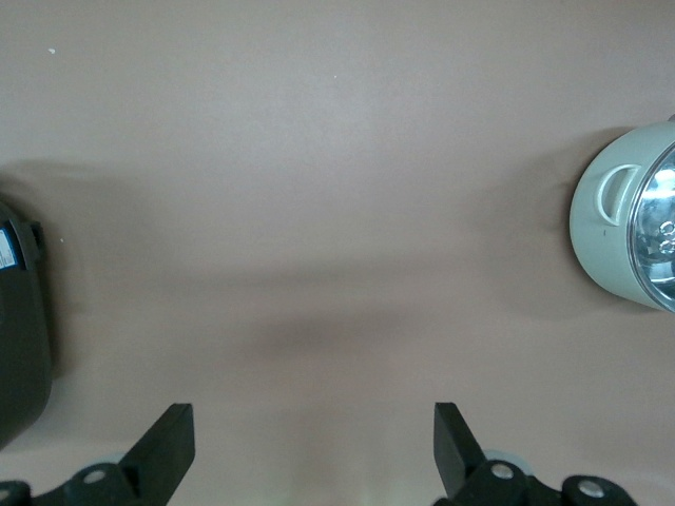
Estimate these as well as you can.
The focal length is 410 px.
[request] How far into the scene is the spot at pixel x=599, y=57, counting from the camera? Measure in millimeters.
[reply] 552mm
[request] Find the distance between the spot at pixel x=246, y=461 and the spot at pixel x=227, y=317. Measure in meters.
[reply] 0.23m
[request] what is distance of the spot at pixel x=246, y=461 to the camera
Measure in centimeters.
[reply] 62cm
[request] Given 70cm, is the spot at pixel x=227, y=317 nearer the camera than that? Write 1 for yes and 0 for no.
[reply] 1
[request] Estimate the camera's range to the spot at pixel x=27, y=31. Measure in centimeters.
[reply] 51cm
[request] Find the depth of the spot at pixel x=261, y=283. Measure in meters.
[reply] 0.58m
